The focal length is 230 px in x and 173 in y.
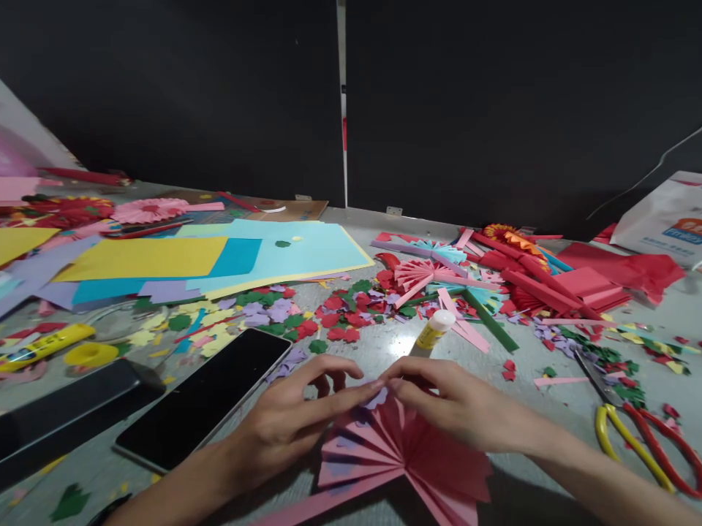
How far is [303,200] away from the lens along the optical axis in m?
0.74

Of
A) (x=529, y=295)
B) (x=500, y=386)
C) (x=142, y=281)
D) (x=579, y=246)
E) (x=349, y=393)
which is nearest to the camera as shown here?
(x=349, y=393)

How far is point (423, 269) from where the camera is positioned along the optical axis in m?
0.44

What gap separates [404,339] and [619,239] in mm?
856

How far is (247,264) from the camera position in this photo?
0.49 meters

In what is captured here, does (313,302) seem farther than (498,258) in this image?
No

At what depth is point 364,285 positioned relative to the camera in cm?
43.6

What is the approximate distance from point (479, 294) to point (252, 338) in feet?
1.90

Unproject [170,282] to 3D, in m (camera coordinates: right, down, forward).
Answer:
(-0.296, 0.043, 0.460)

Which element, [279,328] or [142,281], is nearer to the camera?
[279,328]

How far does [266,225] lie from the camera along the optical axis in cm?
61.3

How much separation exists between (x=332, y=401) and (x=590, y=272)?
652mm

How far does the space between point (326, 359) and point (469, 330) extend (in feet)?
0.86

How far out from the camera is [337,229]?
0.61 m

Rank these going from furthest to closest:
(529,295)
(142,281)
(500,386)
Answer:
(142,281) > (529,295) > (500,386)

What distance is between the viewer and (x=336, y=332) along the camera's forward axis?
367 millimetres

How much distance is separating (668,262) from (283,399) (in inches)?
34.50

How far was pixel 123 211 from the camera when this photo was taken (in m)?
0.67

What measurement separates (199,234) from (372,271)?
1.312ft

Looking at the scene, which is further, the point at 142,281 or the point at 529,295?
the point at 142,281

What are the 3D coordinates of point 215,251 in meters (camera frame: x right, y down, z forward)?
(-0.264, -0.033, 0.528)

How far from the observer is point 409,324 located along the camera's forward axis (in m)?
0.37

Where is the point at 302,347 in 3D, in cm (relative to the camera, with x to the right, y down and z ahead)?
(-6.4, 15.8, 34.7)
